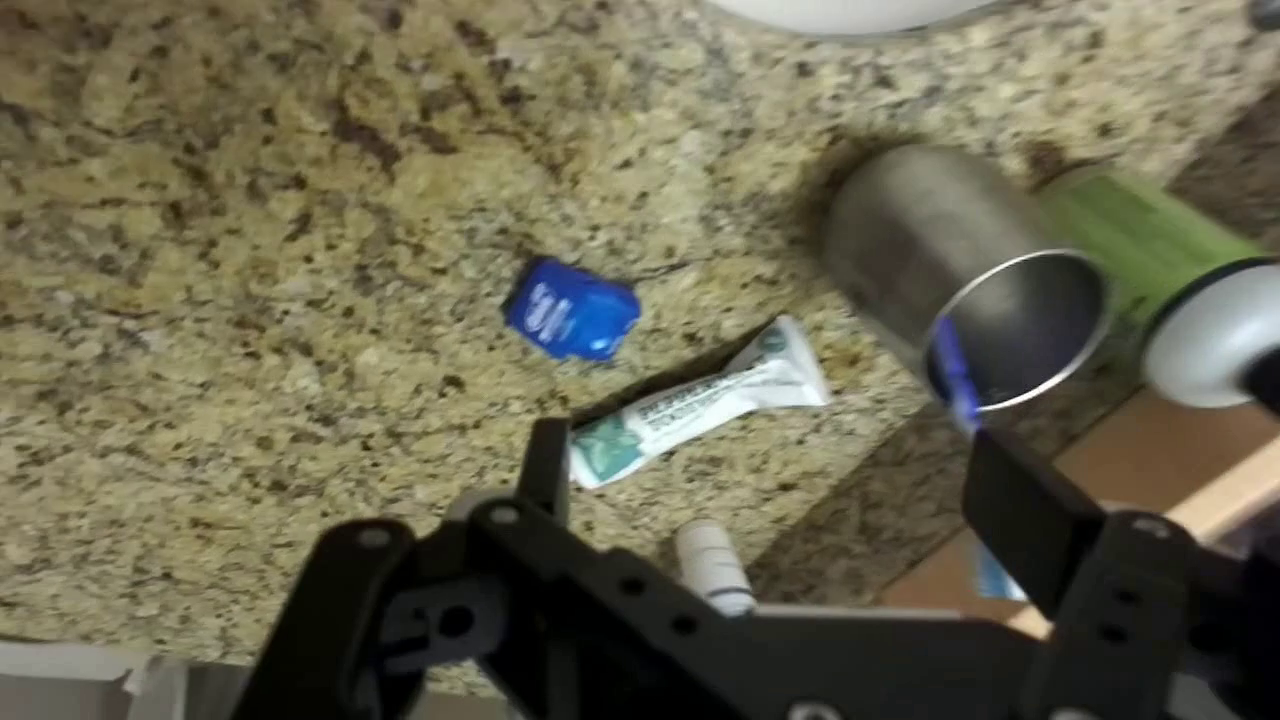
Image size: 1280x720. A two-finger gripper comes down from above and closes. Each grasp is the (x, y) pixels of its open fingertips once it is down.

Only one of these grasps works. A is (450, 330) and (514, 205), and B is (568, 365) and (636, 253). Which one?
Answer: B

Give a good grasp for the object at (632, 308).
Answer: [[539, 364], [612, 240]]

